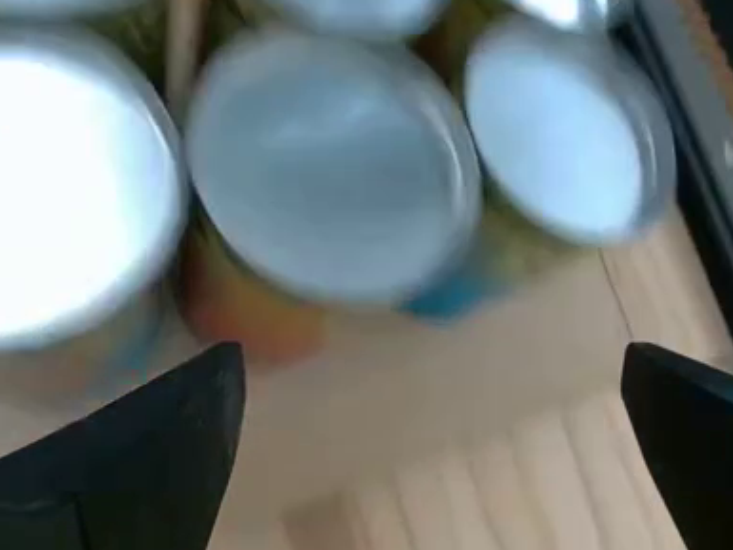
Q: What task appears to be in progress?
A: Possibly picking or placing cans.
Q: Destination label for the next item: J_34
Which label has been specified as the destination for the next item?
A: The specified destination label is J_34.
Q: Check the photo: how much farther is point (608, 109) than point (118, 126) in cm? A rough figure will do. Tell me briefly.
A: It's 5 cm deeper.
Q: Guess how far point (480, 48) is from the lens. I need it in cm. A rough figure will do. Tell me briefly.
A: 17 cm from the camera.
Q: Depth reading at the can tops at (324, 153) in cm? A rough figure will do. Tell me briefly.
A: I'd say 14 cm.
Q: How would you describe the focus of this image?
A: Blurry overall.
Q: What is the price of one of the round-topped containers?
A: The price cannot be determined from the photo.
